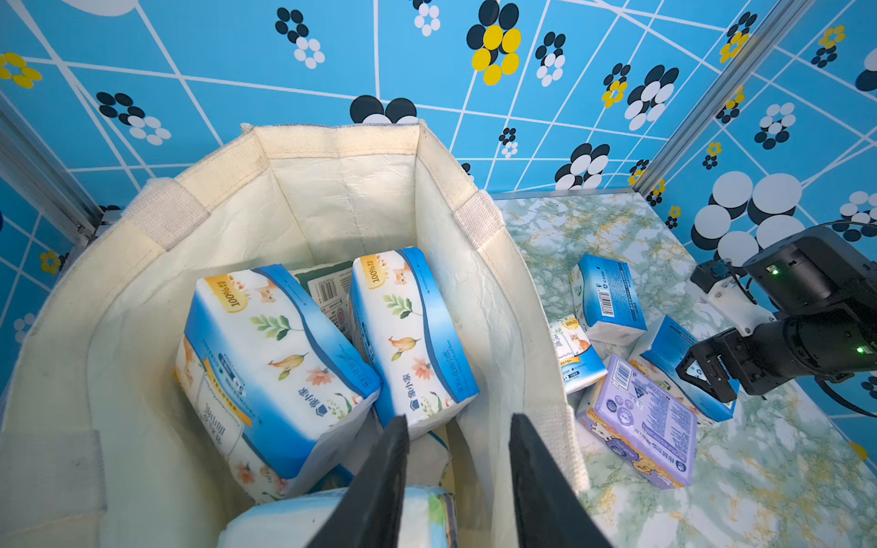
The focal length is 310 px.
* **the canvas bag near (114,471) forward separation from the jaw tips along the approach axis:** 25 mm.
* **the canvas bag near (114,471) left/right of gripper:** Left.
